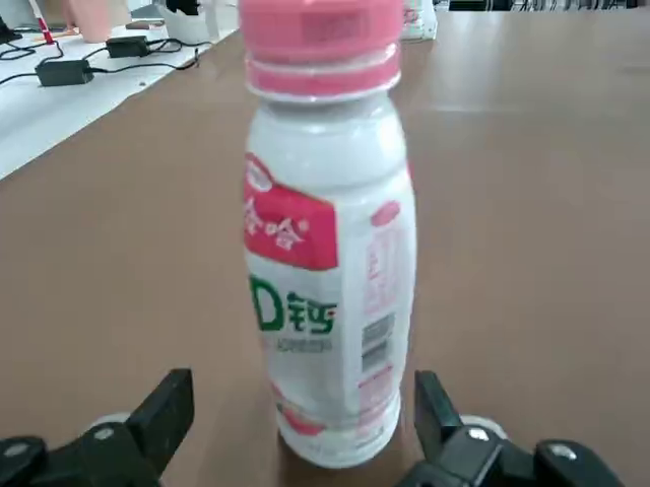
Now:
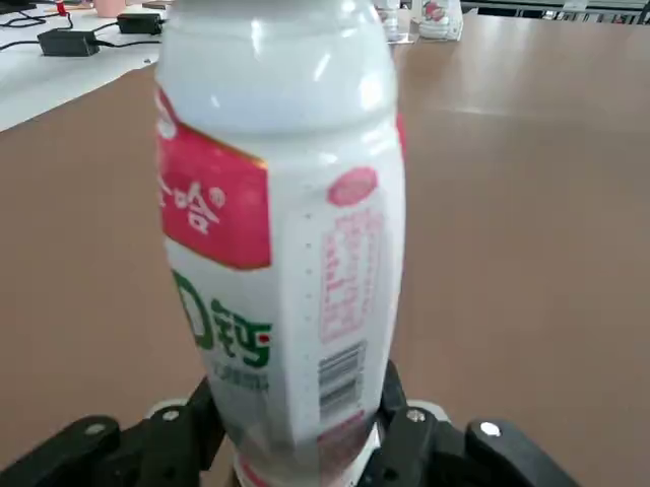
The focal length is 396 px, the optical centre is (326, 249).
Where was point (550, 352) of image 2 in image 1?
[535, 316]
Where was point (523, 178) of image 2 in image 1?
[503, 168]
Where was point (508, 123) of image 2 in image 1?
[486, 118]
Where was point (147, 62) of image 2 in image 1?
[143, 85]
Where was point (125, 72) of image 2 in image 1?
[125, 97]
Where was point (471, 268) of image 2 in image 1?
[464, 252]
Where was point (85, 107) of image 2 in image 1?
[95, 134]
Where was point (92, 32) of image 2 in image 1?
[85, 60]
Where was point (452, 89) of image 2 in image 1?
[432, 89]
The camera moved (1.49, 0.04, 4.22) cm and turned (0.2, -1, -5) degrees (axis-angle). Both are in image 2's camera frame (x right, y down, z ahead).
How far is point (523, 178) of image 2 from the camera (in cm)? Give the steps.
Same point in image 1: (503, 168)
Lens distortion: small
Without the rotation = (503, 168) rotated by (-0.2, 1, 5) degrees = (518, 185)
Disparity in y = 185 - 178 = 7 px, too small to triangulate
Estimated depth ≈ 37.4 cm
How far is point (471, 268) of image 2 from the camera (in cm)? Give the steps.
Same point in image 1: (464, 252)
Lens distortion: small
Without the rotation = (464, 252) rotated by (-0.2, 1, 5) degrees = (471, 266)
Disparity in y = 266 - 268 = -2 px, too small to triangulate
Estimated depth ≈ 27.4 cm
